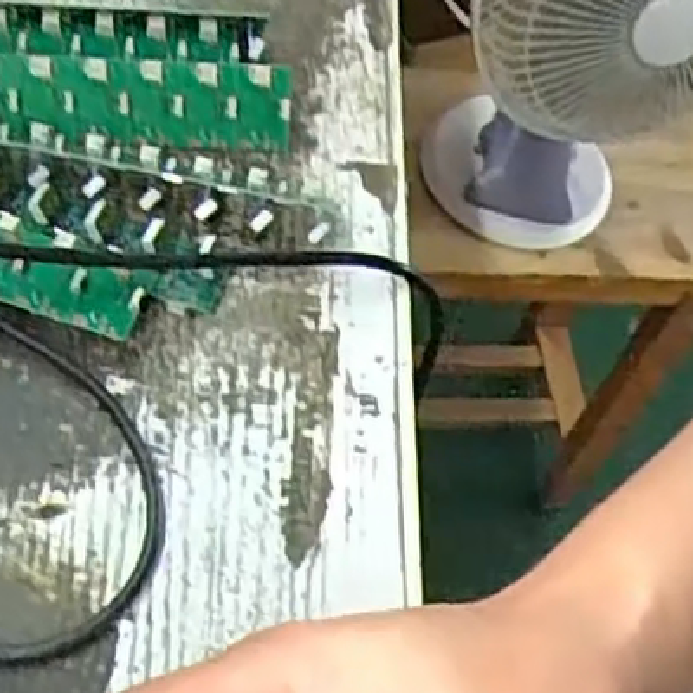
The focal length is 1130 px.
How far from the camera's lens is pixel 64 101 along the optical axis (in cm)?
40.6

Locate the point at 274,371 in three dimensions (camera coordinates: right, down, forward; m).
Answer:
(-0.024, 0.008, 0.371)

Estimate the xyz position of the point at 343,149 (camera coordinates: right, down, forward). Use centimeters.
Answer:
(-0.1, -7.5, 43.5)

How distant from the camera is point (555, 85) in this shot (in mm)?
689

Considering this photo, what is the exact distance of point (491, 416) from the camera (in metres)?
1.097

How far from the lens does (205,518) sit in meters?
0.336

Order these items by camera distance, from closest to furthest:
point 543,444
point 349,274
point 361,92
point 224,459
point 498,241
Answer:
point 224,459
point 349,274
point 361,92
point 498,241
point 543,444

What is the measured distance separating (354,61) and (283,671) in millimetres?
298

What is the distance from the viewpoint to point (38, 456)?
33.7 centimetres

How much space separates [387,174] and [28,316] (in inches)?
5.86

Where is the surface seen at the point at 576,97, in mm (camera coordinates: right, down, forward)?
(139, -151, 707)

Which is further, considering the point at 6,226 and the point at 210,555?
the point at 6,226

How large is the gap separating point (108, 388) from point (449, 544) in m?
0.765

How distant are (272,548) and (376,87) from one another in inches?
8.24

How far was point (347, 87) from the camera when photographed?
0.455 meters

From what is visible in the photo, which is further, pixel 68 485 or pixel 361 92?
pixel 361 92

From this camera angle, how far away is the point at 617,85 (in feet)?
2.328

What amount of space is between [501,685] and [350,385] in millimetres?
160

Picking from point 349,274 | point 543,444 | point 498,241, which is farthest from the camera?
point 543,444

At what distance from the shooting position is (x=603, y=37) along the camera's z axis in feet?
2.188

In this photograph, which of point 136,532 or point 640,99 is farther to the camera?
point 640,99

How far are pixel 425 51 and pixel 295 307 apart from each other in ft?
2.612

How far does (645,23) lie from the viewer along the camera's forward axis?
66.3 cm
